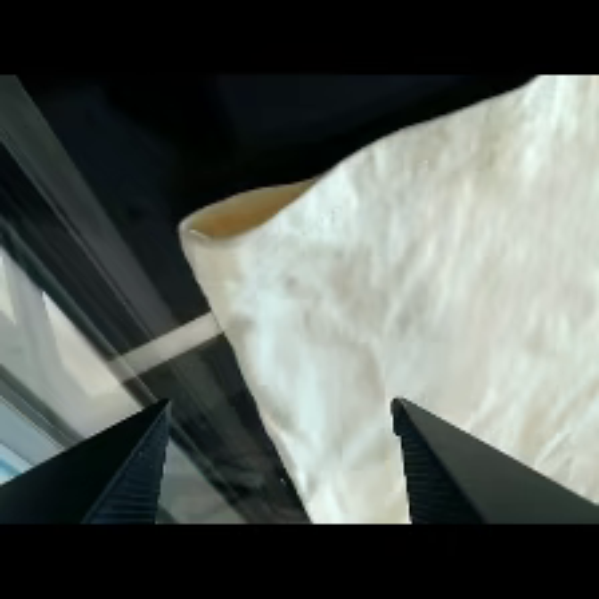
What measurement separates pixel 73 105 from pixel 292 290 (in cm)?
9.1

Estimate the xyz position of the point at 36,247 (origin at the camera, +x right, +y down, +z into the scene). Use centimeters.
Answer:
(-6.8, -1.7, 17.9)

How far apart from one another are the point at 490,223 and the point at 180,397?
0.437 feet

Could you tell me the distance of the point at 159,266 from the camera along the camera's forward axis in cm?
20.1

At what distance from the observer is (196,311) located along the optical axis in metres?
0.221

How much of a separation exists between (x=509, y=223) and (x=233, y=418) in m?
0.134

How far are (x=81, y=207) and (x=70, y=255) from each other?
0.016 metres

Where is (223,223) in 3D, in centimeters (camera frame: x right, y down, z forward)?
(-1.6, -2.5, 18.8)

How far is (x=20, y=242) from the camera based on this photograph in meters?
0.177

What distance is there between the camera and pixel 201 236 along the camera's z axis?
186mm

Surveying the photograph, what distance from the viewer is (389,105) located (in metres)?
0.195

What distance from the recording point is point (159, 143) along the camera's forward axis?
0.173m

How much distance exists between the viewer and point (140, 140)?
170 mm

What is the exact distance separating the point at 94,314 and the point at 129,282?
0.052ft

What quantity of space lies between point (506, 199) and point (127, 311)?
139 mm

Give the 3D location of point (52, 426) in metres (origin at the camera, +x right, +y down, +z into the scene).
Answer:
(-0.081, 0.042, 0.229)

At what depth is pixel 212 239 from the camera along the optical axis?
0.186 meters

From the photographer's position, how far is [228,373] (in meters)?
0.249
